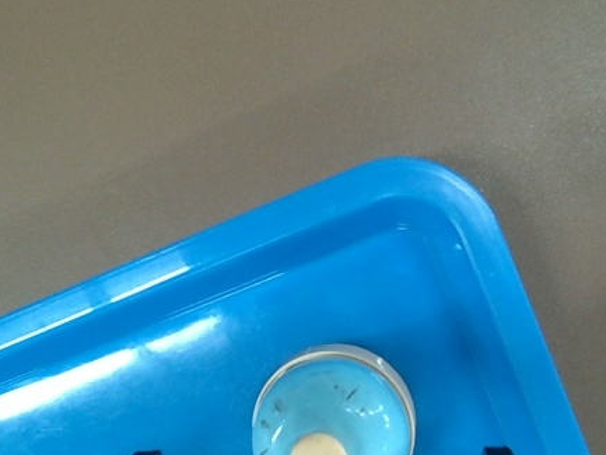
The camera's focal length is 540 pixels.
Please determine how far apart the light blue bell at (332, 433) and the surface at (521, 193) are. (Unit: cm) 11.6cm
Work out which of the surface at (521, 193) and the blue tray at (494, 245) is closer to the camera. The blue tray at (494, 245)
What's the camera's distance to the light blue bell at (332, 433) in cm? 18.0cm
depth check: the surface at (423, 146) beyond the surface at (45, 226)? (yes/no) No
